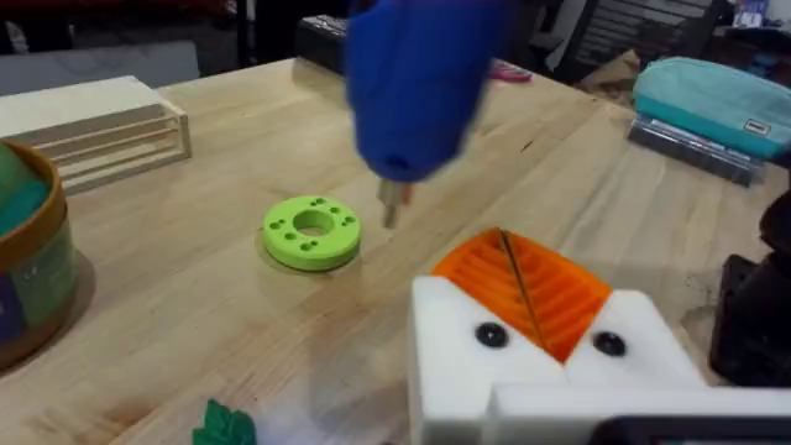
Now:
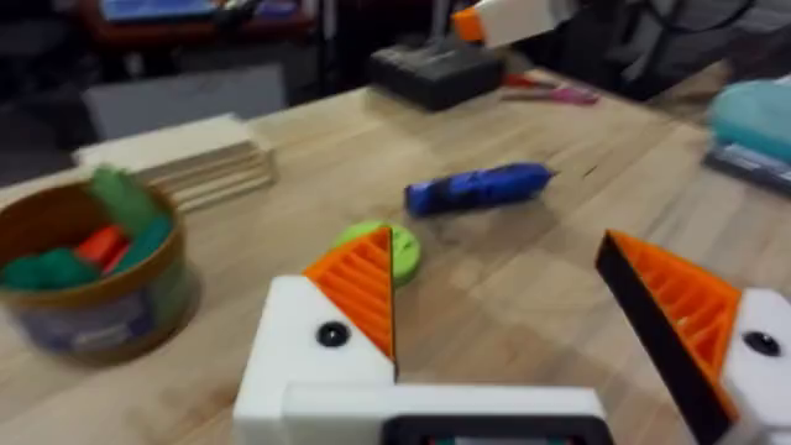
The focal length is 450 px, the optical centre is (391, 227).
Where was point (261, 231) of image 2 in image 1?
[172, 210]
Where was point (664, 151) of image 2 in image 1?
[594, 127]
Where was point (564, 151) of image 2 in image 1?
[501, 126]
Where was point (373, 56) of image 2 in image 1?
[301, 23]
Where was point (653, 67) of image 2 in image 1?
[572, 55]
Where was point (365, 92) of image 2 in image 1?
[291, 64]
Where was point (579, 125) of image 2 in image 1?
[513, 101]
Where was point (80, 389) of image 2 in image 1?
out of view
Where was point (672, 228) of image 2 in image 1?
[609, 199]
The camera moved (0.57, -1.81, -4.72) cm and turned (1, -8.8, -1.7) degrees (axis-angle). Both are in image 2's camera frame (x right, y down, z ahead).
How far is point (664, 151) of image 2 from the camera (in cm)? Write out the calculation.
In image 1: (594, 127)
Lens distortion: small
With the camera's turn undone = (594, 127) rotated by (-1, 8.8, 1.7) degrees = (686, 134)
Parallax in x = 686 - 664 = 22 px
Pixels from centre = 686 - 391 = 295 px
Depth = (focal length * move right - pixels from centre * move ahead) / parallax = (450 * 0.57 - 295 * (-4.72)) / 22 = (256.5 - (-1392.4)) / 22 = 1648.9 / 22 = 75.0 cm
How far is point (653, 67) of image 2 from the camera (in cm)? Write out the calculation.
In image 1: (572, 55)
Lens distortion: small
With the camera's turn undone = (572, 55) rotated by (-1, 8.8, 1.7) degrees = (662, 58)
Parallax in x = 662 - 653 = 9 px, too small to triangulate
Depth: about 162.5 cm
